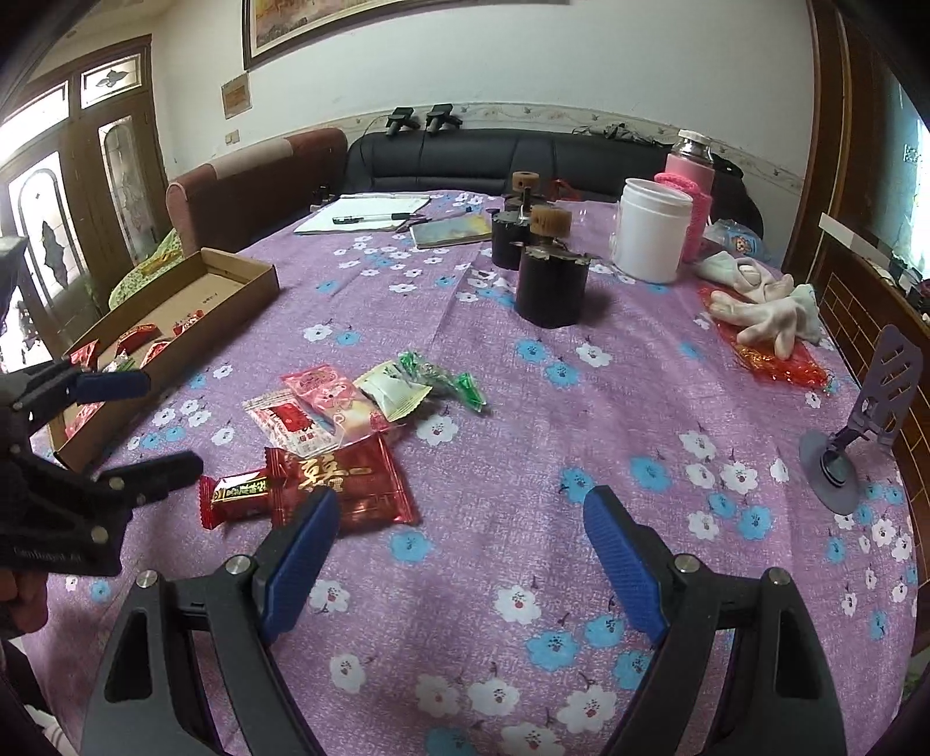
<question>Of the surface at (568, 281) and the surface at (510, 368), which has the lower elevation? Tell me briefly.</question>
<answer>Of the surface at (568, 281) and the surface at (510, 368), the surface at (510, 368) is lower.</answer>
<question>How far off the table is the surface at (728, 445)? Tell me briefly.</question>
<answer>Measured up from the table, the surface at (728, 445) is at 0 cm.</answer>
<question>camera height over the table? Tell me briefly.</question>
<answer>The lens's height over the table is 17 cm.</answer>
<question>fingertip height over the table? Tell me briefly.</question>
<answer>The fingertips are 5 cm off the table.</answer>
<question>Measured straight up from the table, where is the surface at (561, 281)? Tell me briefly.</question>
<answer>The surface at (561, 281) is 4 cm above the table.</answer>
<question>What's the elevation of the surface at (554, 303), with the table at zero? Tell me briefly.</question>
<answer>Relative to the table, the height of the surface at (554, 303) is 2 cm.</answer>
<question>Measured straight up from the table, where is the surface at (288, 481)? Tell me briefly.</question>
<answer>Relative to the table, the height of the surface at (288, 481) is 2 cm.</answer>
